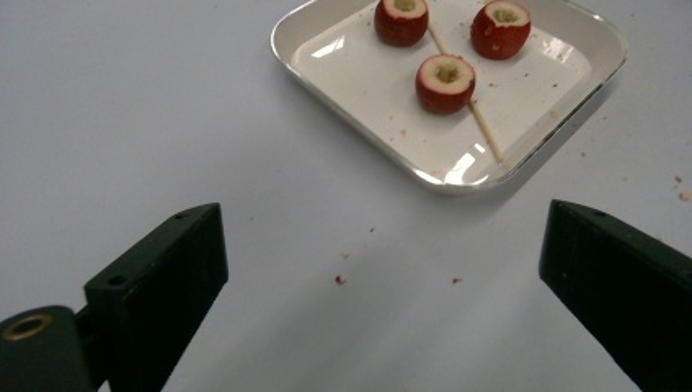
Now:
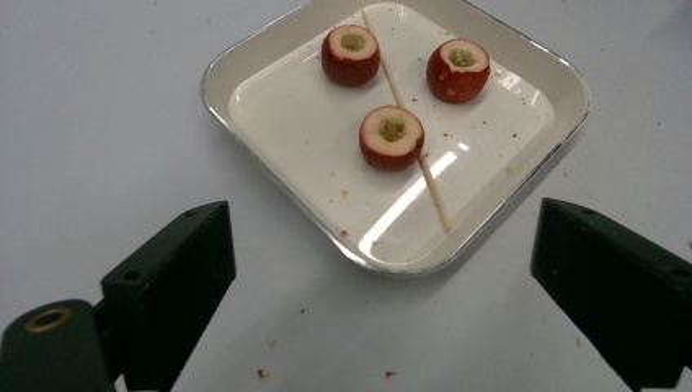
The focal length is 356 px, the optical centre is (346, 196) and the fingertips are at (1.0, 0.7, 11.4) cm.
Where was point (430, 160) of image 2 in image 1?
[479, 106]
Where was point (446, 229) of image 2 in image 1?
[498, 160]
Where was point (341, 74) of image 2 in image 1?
[394, 33]
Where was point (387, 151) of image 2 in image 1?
[444, 90]
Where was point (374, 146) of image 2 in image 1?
[432, 86]
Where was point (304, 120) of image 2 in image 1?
[361, 74]
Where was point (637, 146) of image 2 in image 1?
[672, 93]
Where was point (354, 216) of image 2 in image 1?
[414, 151]
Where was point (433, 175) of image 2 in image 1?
[483, 118]
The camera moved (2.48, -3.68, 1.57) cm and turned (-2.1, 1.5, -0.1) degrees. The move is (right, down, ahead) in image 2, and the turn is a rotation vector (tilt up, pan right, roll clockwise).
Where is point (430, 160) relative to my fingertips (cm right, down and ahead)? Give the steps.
In image 1: (479, 106)
Lens distortion: small
Without the rotation = (479, 106) rotated by (2.1, -1.5, 0.1) degrees = (470, 93)
Shift in y = 93 - 160 = -67 px
Pixels from centre = 93 - 196 = -103 px
Depth = (focal length * move down - pixels from centre * move ahead) / shift = (356 * (-3.68) - (-103) * 1.57) / (-67) = (-1310.08 - (-161.71)) / (-67) = -1148.37 / (-67) = 17.1 cm
Right of the camera = (x - centre x) * depth / focal length = (430 - 346) * 17.1 / 356 = 4.0 cm
Down from the camera = (y - centre y) * depth / focal length = (160 - 196) * 17.1 / 356 = -1.7 cm
Offset = (right, down, depth) - fingertips = (4.0, -1.7, 17.1) - (1.0, 0.7, 11.4) = (3.0, -2.4, 5.7) cm
If I closed now, would that point be between the fingertips? no
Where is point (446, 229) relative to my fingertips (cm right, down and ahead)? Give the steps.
In image 1: (498, 160)
Lens distortion: small
Without the rotation = (498, 160) rotated by (2.1, -1.5, 0.1) degrees = (488, 147)
Shift in y = 147 - 229 = -82 px
Pixels from centre = 147 - 196 = -49 px
Depth = (focal length * move down - pixels from centre * move ahead) / shift = (356 * (-3.68) - (-49) * 1.57) / (-82) = (-1310.08 - (-76.93)) / (-82) = -1233.15 / (-82) = 15.0 cm
Right of the camera = (x - centre x) * depth / focal length = (446 - 346) * 15.0 / 356 = 4.2 cm
Down from the camera = (y - centre y) * depth / focal length = (229 - 196) * 15.0 / 356 = 1.4 cm
Offset = (right, down, depth) - fingertips = (4.2, 1.4, 15.0) - (1.0, 0.7, 11.4) = (3.2, 0.7, 3.6) cm
If I closed now, would that point be between the fingertips? no
